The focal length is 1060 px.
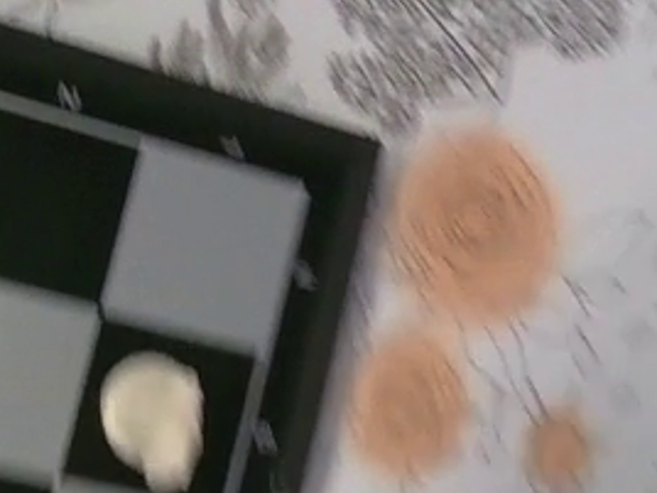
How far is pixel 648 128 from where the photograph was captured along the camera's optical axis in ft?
0.826

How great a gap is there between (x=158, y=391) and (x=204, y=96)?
2.20 inches

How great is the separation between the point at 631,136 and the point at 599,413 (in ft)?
0.209

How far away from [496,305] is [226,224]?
0.228 feet

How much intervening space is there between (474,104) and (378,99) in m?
0.023

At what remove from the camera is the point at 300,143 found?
0.205 meters

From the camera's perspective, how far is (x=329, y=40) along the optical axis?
224mm

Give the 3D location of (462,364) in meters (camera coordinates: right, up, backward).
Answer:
(0.028, -0.026, -0.233)

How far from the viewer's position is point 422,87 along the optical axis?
232mm

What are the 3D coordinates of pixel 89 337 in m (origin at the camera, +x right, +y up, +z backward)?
(-0.044, -0.017, -0.189)

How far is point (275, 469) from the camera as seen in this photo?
7.87 inches

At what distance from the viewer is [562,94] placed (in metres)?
0.244

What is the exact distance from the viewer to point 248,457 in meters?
0.198

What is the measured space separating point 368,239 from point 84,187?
6.5 cm

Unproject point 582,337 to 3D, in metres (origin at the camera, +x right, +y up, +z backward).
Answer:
(0.056, -0.020, -0.244)

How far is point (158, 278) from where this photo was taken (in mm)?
194

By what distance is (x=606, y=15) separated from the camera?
0.816 feet

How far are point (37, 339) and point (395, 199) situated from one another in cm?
8.4

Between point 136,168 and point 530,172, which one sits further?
point 530,172
